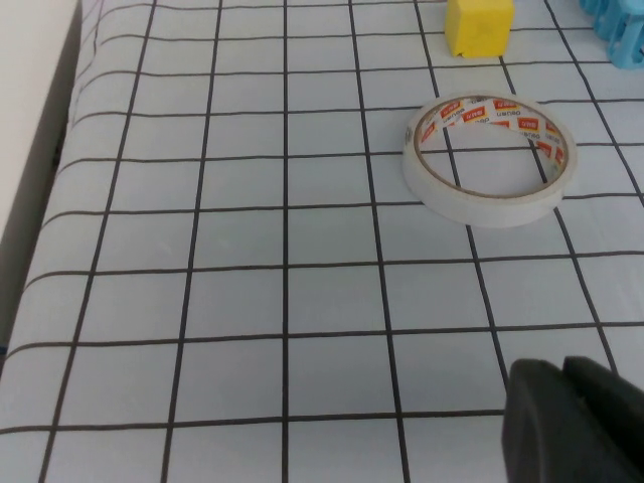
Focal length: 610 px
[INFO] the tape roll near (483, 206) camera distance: 328 mm
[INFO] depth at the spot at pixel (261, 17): 477 mm
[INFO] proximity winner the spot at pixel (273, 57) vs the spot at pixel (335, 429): the spot at pixel (335, 429)
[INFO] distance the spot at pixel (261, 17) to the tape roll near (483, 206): 254 mm
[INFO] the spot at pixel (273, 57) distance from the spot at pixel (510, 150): 182 mm
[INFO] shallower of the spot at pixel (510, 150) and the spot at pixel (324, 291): the spot at pixel (324, 291)
